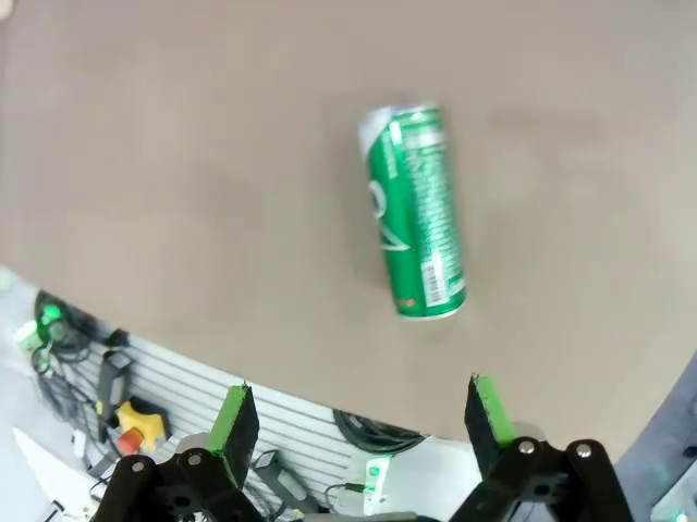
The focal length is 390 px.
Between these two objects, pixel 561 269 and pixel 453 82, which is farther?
pixel 561 269

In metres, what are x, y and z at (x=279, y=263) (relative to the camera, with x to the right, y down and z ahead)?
(-0.055, -0.004, 0.320)

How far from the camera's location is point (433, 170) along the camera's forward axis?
0.223 meters

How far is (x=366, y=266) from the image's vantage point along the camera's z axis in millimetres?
304

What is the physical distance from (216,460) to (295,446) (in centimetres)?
54.2

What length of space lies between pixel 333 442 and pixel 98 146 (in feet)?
1.635

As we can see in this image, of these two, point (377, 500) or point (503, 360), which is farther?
point (377, 500)

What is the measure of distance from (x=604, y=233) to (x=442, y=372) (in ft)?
0.562

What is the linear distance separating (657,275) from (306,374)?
0.313m

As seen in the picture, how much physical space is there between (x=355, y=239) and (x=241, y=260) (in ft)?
0.328

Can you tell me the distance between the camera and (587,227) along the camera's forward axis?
25.4 cm

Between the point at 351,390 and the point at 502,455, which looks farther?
the point at 351,390

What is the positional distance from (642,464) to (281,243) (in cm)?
167.0

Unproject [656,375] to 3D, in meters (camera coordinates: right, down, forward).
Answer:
(0.278, 0.097, 0.279)

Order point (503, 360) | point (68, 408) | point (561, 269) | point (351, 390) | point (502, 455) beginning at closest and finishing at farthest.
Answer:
point (502, 455) < point (561, 269) < point (503, 360) < point (351, 390) < point (68, 408)

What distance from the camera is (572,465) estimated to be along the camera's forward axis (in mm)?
85

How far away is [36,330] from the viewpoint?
1.895 feet

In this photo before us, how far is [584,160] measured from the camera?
0.239 meters

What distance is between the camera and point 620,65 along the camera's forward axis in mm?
207

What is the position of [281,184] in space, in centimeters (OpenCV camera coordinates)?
(-5.0, -6.4, 29.6)

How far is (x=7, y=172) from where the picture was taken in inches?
14.44

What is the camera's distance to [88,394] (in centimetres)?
65.2

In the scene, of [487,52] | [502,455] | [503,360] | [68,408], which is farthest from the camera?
[68,408]
